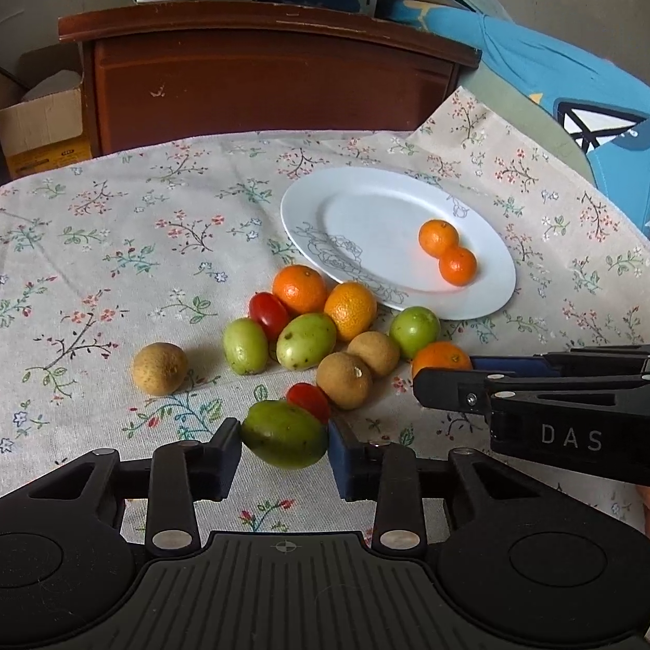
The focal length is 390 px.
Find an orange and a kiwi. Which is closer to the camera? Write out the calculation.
Orange: at (351, 305), depth ≈ 21.8 cm
Kiwi: at (160, 364), depth ≈ 18.0 cm
Compare the depths: 18.0 < 21.8
Closer to the camera: kiwi
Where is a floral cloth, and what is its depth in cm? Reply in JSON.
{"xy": [88, 263], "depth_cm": 25.2}
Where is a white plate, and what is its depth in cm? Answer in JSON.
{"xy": [354, 221], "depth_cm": 31.6}
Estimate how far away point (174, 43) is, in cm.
28.5
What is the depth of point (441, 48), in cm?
35.2
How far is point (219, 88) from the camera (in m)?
0.342
